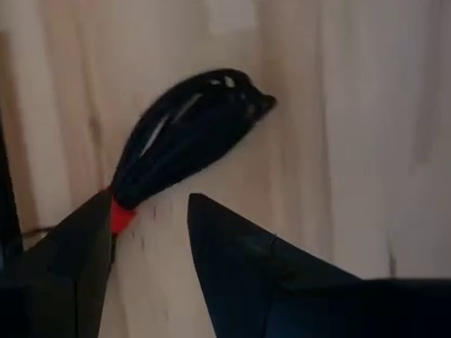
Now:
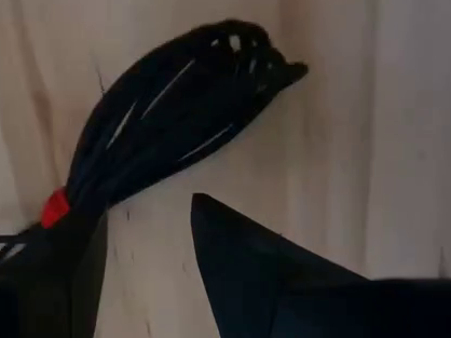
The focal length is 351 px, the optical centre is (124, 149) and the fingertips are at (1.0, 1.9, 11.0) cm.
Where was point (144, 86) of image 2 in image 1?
[168, 109]
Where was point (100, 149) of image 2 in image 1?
[135, 158]
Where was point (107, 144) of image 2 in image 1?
[140, 154]
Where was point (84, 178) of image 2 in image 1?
[123, 181]
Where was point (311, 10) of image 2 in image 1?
[279, 65]
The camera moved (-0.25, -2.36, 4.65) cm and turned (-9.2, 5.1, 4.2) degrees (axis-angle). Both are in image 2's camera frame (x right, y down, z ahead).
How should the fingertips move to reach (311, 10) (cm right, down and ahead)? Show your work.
Match in image 1: (279, 65)
Lens distortion: small
With the camera's turn undone = (279, 65) rotated by (9.2, -5.1, -4.2) degrees = (242, -4)
Shift in x = 242 - 311 = -69 px
Pixels from centre = 242 - 124 = 118 px
Depth = (focal length * move right - pixels from centre * move ahead) / shift = (351 * (-0.25) - 118 * 4.65) / (-69) = (-87.75 - 548.7) / (-69) = -636.45 / (-69) = 9.2 cm
Right of the camera = (x - centre x) * depth / focal length = (311 - 124) * 9.2 / 351 = 4.9 cm
Down from the camera = (y - centre y) * depth / focal length = (10 - 149) * 9.2 / 351 = -3.6 cm
Offset = (right, down, depth) - fingertips = (4.9, -3.6, 9.2) - (1.0, 1.9, 11.0) = (3.9, -5.5, -1.8) cm
Between the fingers? no
